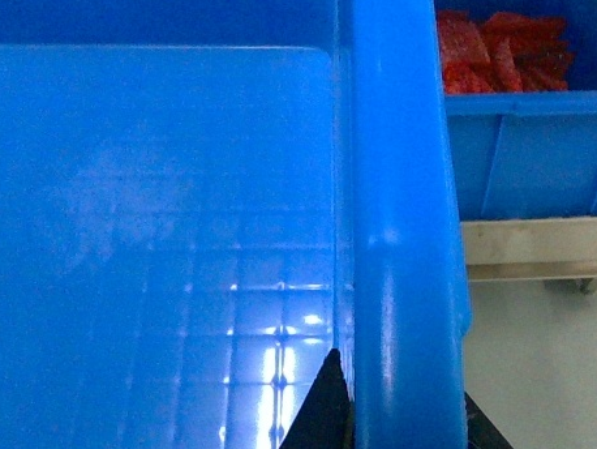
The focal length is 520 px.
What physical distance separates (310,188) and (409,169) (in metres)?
0.19

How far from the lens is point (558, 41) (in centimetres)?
85.9

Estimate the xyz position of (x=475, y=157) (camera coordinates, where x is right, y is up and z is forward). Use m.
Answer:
(0.204, 0.078, 0.591)

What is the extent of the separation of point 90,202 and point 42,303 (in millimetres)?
55

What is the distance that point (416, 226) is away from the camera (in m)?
0.08

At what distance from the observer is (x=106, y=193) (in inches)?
10.97

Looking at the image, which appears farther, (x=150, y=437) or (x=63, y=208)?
(x=63, y=208)

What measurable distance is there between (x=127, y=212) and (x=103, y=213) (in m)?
0.01

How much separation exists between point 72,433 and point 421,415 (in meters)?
0.20

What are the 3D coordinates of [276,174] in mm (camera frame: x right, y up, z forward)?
(-11, 27, 280)

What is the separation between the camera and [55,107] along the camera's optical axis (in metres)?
0.30

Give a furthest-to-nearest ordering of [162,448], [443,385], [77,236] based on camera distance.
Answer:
[77,236] > [162,448] > [443,385]

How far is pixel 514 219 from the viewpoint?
0.64 meters

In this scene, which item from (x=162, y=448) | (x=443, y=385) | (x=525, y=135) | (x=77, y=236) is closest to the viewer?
(x=443, y=385)

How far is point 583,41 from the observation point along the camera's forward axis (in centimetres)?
83.3

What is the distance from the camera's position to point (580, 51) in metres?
0.84

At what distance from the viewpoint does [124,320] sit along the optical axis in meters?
0.25

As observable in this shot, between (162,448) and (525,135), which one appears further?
(525,135)

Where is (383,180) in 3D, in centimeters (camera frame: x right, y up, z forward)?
(1.4, 0.7, 8.7)

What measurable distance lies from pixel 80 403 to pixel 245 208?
0.12m

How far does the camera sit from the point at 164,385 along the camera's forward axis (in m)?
0.23

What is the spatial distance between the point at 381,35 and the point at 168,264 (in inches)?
7.27

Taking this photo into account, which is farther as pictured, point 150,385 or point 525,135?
point 525,135
